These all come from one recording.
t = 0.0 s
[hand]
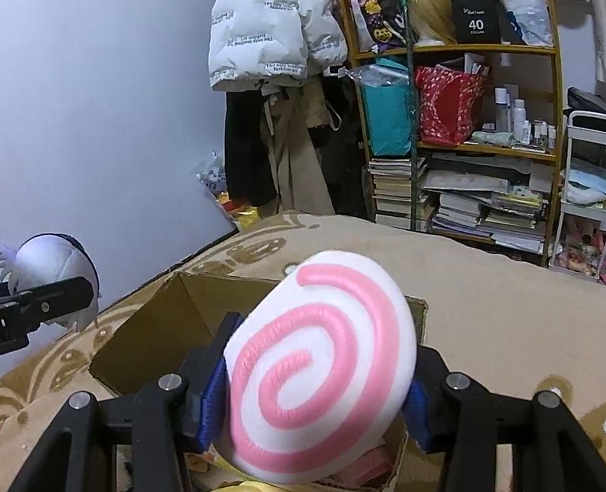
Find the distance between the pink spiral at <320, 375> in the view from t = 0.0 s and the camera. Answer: 0.083 meters
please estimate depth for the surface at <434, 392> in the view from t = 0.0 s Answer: 0.075 meters
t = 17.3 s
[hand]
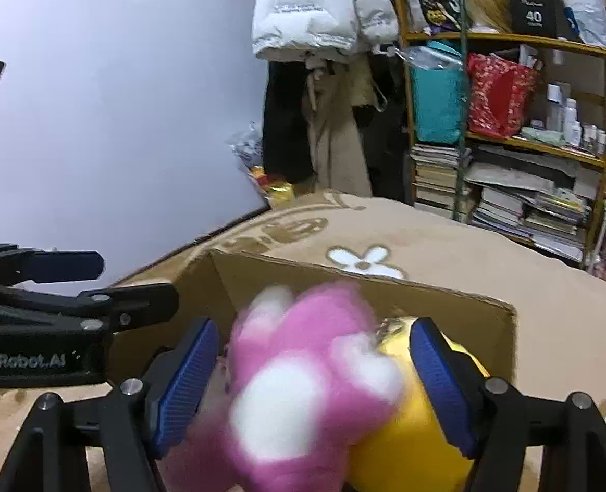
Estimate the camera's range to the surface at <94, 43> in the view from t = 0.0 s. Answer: 0.828 meters
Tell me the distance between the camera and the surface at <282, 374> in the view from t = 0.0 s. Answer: 0.086 meters
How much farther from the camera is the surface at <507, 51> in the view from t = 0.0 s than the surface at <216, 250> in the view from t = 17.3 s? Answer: 0.400 meters
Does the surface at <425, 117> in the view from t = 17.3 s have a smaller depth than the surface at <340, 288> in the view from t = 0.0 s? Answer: no
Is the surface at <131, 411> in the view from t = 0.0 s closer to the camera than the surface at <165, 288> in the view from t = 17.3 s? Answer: yes
